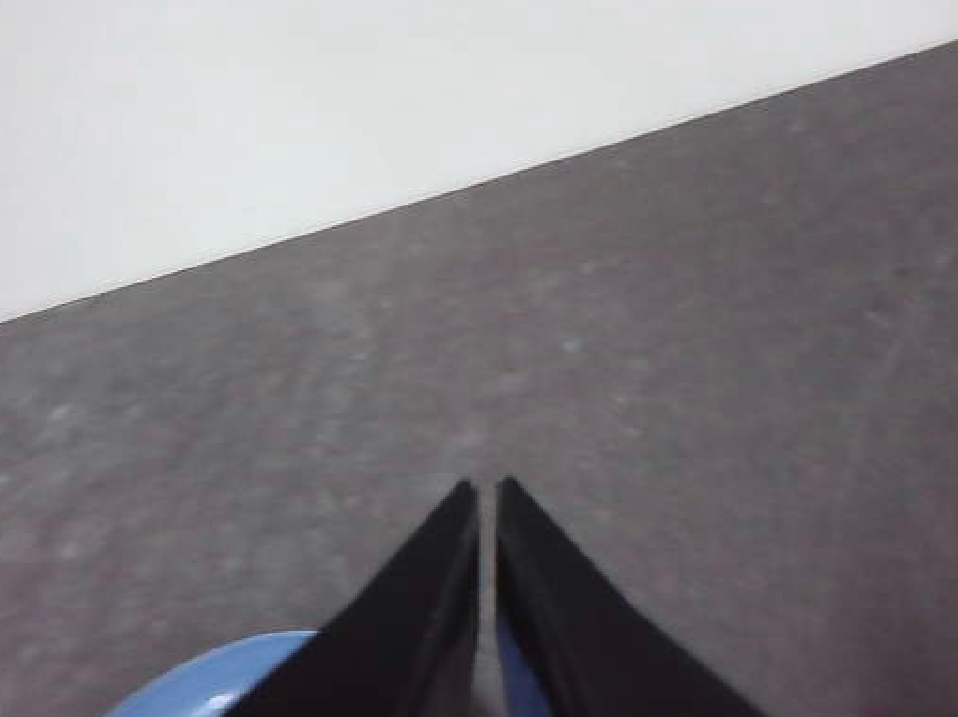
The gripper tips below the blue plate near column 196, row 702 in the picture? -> no
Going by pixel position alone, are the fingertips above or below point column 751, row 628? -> above
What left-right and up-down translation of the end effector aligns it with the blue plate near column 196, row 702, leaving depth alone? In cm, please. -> 12.3 centimetres left; 21.9 centimetres down
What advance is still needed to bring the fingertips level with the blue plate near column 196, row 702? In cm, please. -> 17.4 centimetres
